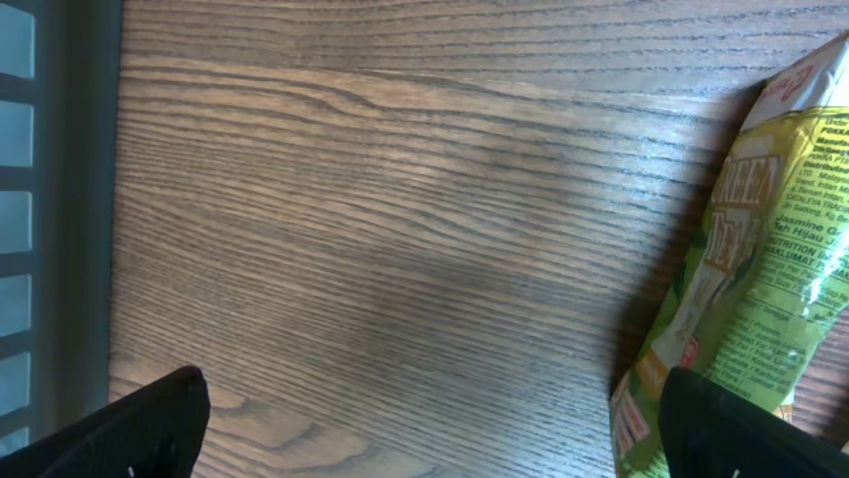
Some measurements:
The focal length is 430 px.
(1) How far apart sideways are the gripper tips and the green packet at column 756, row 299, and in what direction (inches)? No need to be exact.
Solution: Right by 3in.
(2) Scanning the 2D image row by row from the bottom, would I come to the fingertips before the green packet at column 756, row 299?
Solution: Yes.
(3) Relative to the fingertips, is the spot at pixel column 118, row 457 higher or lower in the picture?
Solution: Lower.
